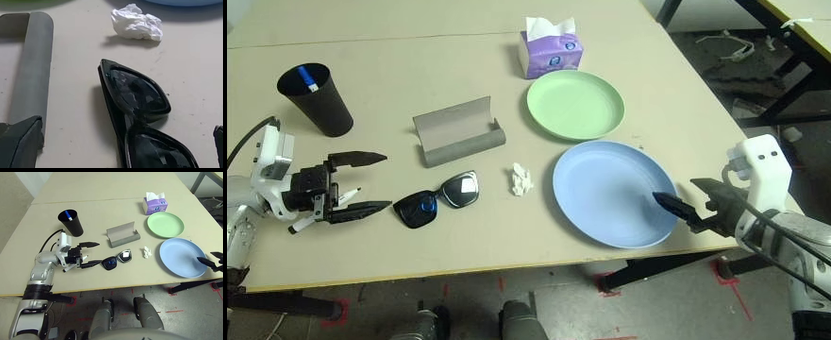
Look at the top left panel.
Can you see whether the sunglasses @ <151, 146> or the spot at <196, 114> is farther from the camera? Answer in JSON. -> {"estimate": "spot at <196, 114>"}
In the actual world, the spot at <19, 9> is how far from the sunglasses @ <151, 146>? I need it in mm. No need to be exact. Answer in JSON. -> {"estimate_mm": 254}
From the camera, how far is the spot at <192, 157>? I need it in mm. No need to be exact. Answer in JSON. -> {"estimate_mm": 208}
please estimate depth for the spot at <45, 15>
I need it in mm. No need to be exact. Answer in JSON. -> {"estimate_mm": 307}
